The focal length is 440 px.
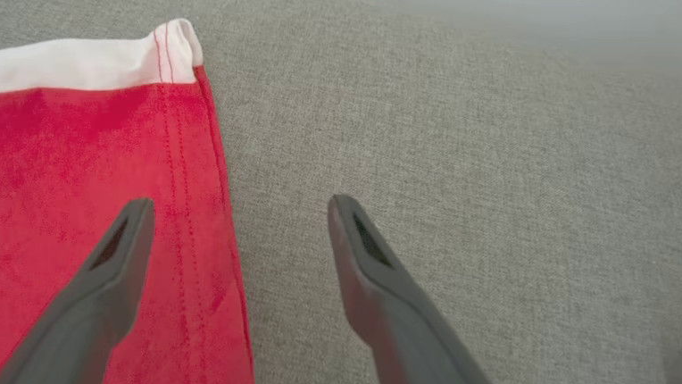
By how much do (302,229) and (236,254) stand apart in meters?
0.03

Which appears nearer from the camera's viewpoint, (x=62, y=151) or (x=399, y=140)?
(x=62, y=151)

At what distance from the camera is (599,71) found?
23.9 centimetres

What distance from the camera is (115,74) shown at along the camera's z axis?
0.513 feet

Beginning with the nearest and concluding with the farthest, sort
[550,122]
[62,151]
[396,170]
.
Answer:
[62,151] → [396,170] → [550,122]

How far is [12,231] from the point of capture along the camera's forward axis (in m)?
0.13

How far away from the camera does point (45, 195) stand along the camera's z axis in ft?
0.46

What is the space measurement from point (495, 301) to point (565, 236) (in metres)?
0.04

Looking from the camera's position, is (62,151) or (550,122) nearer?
(62,151)

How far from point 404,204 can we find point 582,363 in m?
0.08

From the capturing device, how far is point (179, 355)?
13.5 centimetres

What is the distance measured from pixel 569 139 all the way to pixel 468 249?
7.7 cm

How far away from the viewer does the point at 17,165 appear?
0.465 feet

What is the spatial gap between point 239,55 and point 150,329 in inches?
4.96

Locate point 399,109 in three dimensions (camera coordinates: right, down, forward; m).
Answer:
(0.025, -0.036, 0.199)

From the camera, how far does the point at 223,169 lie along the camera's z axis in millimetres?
166

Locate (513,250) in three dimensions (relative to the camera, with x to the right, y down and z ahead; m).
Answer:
(0.064, 0.022, 0.179)

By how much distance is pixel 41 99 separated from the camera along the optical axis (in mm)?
149

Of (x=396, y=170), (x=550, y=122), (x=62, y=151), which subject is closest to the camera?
(x=62, y=151)

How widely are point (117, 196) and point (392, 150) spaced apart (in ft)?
0.36

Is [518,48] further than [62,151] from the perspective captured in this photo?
Yes

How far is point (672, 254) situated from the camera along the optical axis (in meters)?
0.20

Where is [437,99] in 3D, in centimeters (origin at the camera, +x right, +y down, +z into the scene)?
(4.2, -4.2, 20.7)
